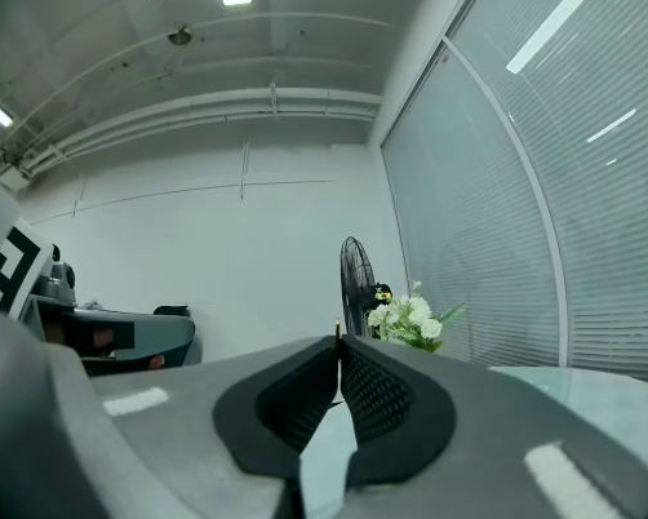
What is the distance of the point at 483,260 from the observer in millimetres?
758

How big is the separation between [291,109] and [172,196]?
1481 millimetres

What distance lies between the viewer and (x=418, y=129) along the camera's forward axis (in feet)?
3.51

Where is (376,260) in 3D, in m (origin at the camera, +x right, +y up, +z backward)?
(0.477, -0.010, -1.745)

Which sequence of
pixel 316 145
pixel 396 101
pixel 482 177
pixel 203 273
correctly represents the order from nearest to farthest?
1. pixel 482 177
2. pixel 396 101
3. pixel 203 273
4. pixel 316 145

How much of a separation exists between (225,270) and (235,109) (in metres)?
1.48

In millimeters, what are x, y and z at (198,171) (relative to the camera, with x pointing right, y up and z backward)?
(-1348, 898, -1759)

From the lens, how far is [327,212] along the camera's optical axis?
1.80m

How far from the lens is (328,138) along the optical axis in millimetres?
1954

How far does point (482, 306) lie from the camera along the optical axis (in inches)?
30.76

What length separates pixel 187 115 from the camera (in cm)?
135.1

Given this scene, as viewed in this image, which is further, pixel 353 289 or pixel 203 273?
pixel 203 273

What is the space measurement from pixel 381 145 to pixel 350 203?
64.9 cm

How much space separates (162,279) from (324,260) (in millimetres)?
1549

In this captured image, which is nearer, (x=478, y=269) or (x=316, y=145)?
(x=478, y=269)

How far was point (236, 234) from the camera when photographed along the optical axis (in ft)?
5.58

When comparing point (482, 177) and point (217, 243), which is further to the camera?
point (217, 243)

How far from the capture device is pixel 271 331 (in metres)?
1.61

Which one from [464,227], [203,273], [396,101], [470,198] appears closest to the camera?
[470,198]

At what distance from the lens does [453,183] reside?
879 millimetres

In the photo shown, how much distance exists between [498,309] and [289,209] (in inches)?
67.18

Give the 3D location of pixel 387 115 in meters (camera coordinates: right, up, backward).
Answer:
(0.558, 1.280, -1.409)

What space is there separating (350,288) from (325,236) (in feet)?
2.21
